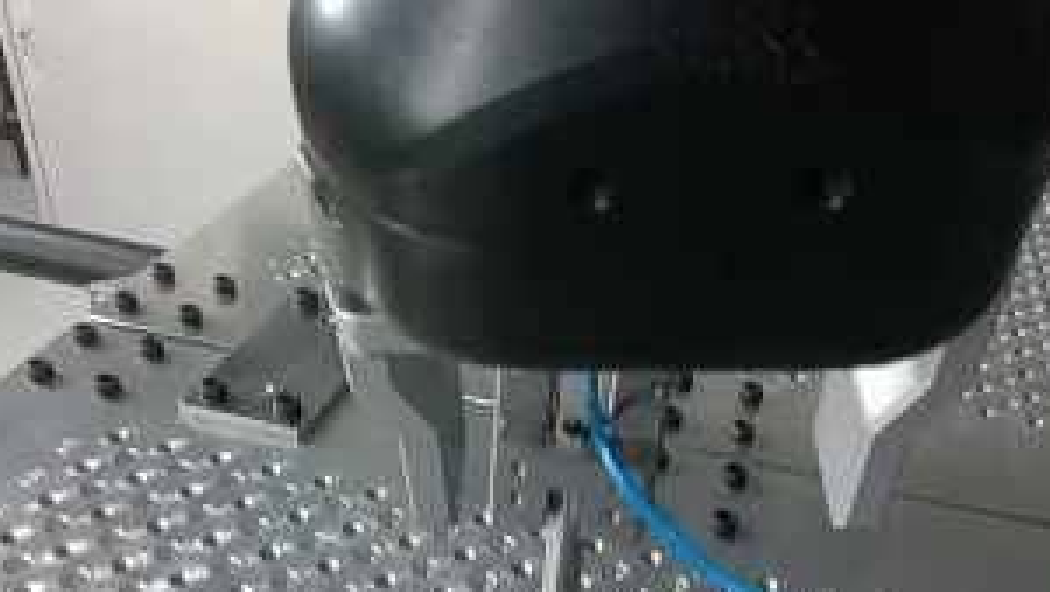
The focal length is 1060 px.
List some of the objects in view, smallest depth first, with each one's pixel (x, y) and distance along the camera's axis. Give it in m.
- black bolt: [722, 523]; 0.372 m
- black bolt: [288, 408]; 0.401 m

